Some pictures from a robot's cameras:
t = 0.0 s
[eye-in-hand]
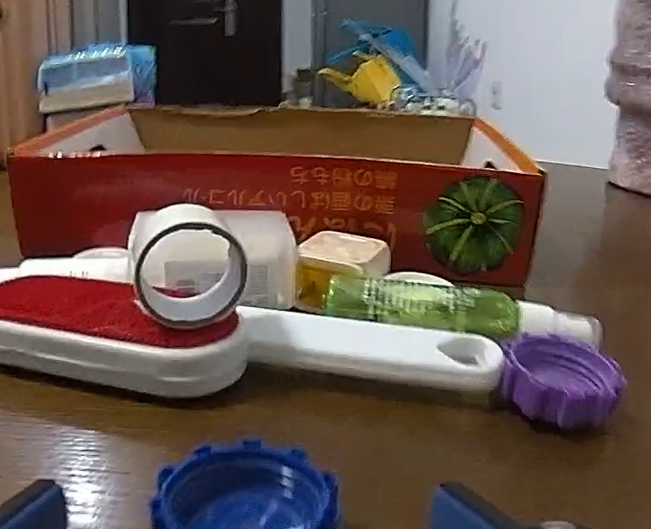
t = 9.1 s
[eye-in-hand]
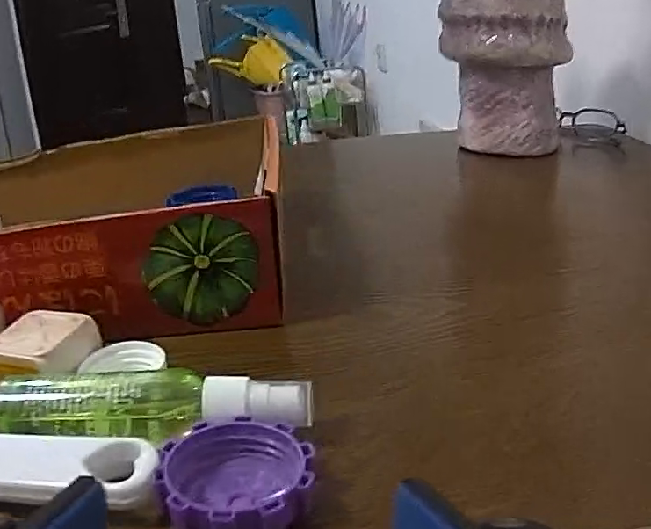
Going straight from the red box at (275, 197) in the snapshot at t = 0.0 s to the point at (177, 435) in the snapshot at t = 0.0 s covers 7.1 inches.
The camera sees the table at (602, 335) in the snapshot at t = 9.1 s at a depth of 12.3 inches.
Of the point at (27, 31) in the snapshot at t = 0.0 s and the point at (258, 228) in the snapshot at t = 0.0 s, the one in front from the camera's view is the point at (258, 228) in the snapshot at t = 0.0 s.
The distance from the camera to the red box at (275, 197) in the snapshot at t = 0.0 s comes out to 15.0 inches.
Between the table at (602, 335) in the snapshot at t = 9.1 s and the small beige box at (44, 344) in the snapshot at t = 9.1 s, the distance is 10.7 inches.
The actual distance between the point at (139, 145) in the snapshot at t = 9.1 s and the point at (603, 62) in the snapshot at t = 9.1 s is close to 23.8 inches.
